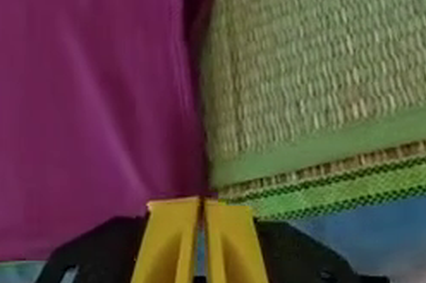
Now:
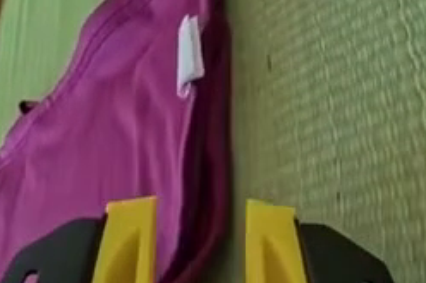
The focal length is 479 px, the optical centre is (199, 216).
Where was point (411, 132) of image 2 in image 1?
out of view
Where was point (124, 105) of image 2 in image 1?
out of view
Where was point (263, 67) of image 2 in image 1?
out of view
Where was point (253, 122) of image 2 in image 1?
out of view
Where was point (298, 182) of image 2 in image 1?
out of view
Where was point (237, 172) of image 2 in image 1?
out of view
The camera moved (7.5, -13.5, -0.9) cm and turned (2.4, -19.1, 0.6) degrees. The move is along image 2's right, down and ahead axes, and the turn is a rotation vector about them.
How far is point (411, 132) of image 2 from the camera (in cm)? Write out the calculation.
Same point in image 1: out of view, so can't triangulate
Depth: about 18.7 cm
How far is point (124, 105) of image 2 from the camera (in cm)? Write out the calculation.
Same point in image 1: out of view, so can't triangulate
Depth: about 39.6 cm
